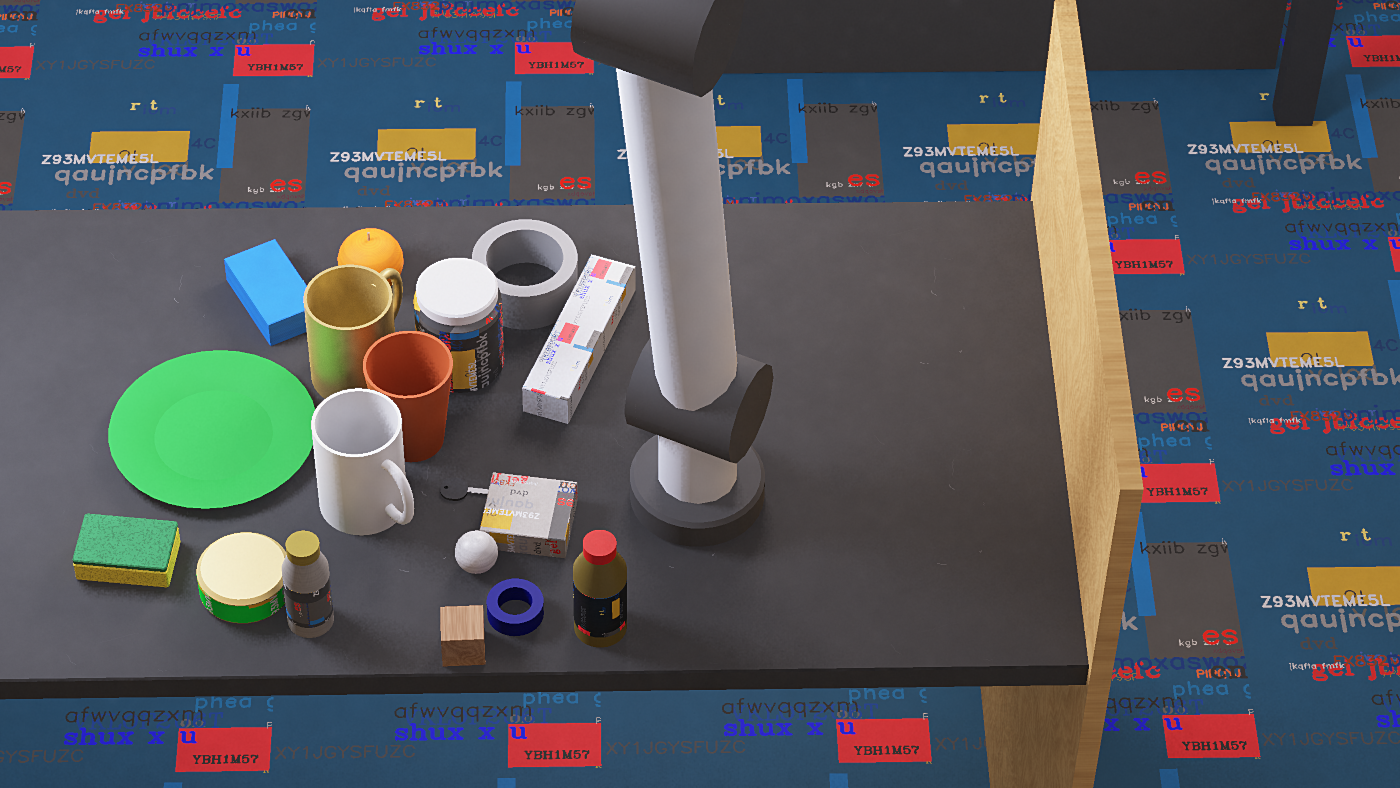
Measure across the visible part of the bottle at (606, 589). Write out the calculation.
Actual size ≈ 4.7 cm
Endpoints: (573, 589), (626, 589)
Apparent size = 626 − 573 = 53 px
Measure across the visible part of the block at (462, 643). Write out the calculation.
Actual size ≈ 5.3 cm
Endpoints: (461, 606), (463, 665)
Apparent size = √((463 − 461)² + (665 − 606)²) = 59 px
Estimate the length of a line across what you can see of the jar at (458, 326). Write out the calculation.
Actual size ≈ 13.0 cm
Endpoints: (455, 258), (462, 392)
Apparent size = √((462 − 455)² + (392 − 258)²) = 134 px
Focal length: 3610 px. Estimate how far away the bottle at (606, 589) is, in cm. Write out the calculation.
Depth = focal length × actual size / apparent size = 3610 × 4.7 / 53 = 320.1 cm
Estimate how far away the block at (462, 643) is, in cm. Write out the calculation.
Depth = focal length × actual size / apparent size = 3610 × 5.3 / 59 = 324.3 cm
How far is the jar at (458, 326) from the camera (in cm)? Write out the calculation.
Depth = focal length × actual size / apparent size = 3610 × 13.0 / 134 = 350.2 cm
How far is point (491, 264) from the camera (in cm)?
357.0
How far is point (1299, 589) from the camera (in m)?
4.32
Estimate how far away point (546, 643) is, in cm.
328.9
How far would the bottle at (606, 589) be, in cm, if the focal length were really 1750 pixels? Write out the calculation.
Depth = focal length × actual size / apparent size = 1750 × 4.7 / 53 = 155.2 cm
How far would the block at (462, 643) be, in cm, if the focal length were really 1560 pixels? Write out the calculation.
Depth = focal length × actual size / apparent size = 1560 × 5.3 / 59 = 140.1 cm
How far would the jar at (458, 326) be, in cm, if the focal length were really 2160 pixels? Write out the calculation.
Depth = focal length × actual size / apparent size = 2160 × 13.0 / 134 = 209.6 cm
